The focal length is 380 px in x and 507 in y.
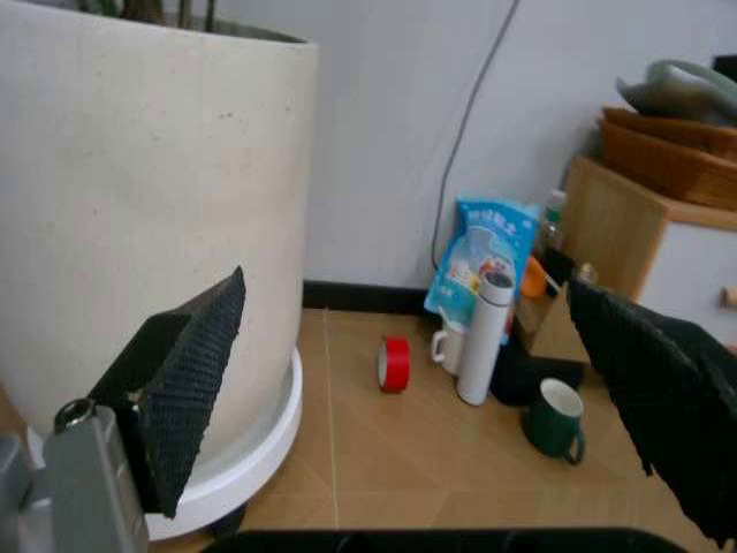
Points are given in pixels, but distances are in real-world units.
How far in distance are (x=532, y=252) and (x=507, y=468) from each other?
0.401 meters

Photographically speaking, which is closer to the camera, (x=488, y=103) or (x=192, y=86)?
(x=192, y=86)

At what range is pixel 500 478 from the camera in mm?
664

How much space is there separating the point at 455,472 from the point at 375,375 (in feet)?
0.760

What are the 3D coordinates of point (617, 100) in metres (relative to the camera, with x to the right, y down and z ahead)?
(0.605, -0.322, 0.883)

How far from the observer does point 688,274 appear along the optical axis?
69.6 centimetres

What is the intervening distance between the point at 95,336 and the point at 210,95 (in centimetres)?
20.1

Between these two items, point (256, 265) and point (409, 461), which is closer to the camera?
point (256, 265)

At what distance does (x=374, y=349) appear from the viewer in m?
0.877

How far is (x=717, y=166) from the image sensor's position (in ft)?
2.094

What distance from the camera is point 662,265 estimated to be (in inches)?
27.03

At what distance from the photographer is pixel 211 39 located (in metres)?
0.304

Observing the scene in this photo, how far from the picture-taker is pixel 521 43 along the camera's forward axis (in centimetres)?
81.5

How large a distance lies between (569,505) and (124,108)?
76.2cm

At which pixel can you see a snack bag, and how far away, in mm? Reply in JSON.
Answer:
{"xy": [484, 259], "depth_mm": 824}

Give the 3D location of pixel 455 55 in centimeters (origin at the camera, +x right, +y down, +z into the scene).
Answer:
(19.5, -36.6, 80.8)

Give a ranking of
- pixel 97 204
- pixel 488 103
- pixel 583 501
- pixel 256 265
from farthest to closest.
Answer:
pixel 488 103, pixel 583 501, pixel 256 265, pixel 97 204

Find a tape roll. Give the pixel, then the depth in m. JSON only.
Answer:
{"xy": [394, 364], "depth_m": 0.737}

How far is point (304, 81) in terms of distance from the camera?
0.404 m
